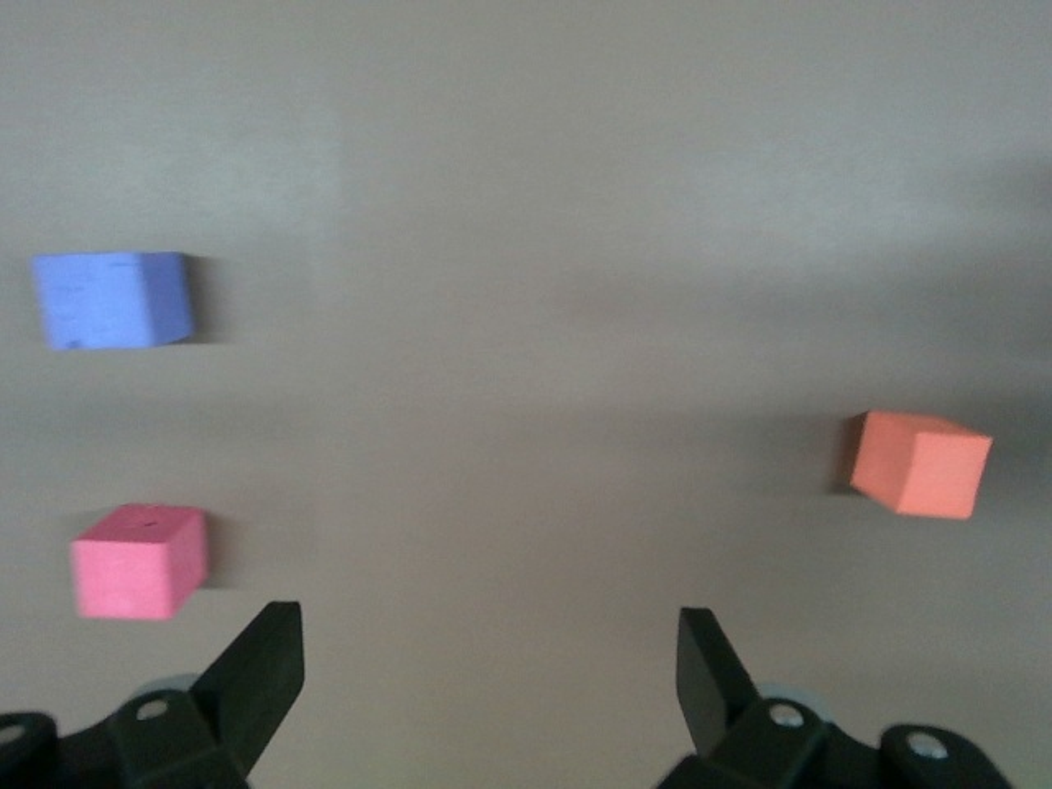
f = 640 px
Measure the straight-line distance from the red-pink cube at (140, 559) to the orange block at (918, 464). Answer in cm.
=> 55.0cm
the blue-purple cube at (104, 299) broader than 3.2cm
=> Yes
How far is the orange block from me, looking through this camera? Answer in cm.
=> 45.2cm
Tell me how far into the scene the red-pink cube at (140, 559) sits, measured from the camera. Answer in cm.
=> 43.6cm
